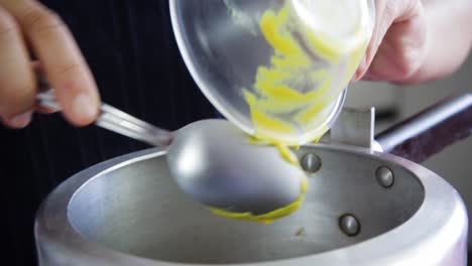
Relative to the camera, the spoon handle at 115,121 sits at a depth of 51.4 cm.
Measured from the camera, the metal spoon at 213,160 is 51.4 cm away.
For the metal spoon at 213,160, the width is 4.5 cm.
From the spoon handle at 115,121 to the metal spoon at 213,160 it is 5.6 cm.
